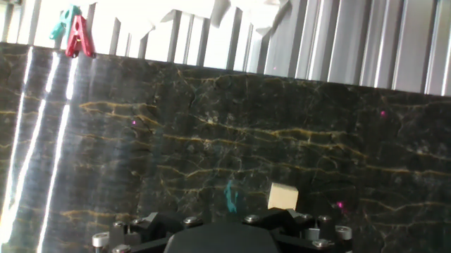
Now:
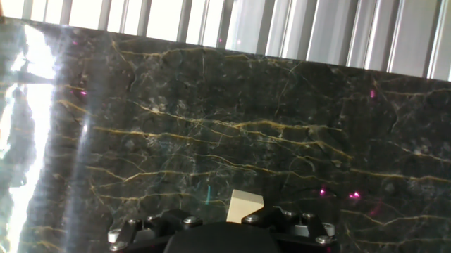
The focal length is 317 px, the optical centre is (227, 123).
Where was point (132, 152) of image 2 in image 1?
[192, 154]
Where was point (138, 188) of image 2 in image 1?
[197, 182]
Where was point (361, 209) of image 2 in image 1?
[376, 197]
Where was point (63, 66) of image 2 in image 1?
[140, 89]
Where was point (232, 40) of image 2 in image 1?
[269, 67]
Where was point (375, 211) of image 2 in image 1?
[387, 199]
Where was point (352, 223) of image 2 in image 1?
[369, 208]
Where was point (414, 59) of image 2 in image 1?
[413, 78]
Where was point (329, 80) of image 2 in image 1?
[346, 96]
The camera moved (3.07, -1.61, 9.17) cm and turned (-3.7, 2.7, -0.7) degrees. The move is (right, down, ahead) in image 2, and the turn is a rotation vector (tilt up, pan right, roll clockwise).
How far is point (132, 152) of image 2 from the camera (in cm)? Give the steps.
Match in image 1: (192, 154)
Lens distortion: small
With the camera's turn undone = (192, 154) rotated by (3.7, -2.7, 0.7) degrees = (177, 133)
Parallax in x = 177 - 132 = 45 px
Pixels from centre = 177 - 227 = -50 px
Depth = (focal length * move right - pixels from centre * move ahead) / parallax = (317 * 3.07 - (-50) * 9.17) / 45 = (973.19 - (-458.5)) / 45 = 1431.69 / 45 = 31.8 cm
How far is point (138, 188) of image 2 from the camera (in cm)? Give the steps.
Match in image 1: (197, 182)
Lens distortion: small
With the camera's turn undone = (197, 182) rotated by (3.7, -2.7, 0.7) degrees = (182, 161)
Parallax in x = 182 - 138 = 44 px
Pixels from centre = 182 - 227 = -45 px
Depth = (focal length * move right - pixels from centre * move ahead) / parallax = (317 * 3.07 - (-45) * 9.17) / 44 = (973.19 - (-412.65)) / 44 = 1385.84 / 44 = 31.5 cm
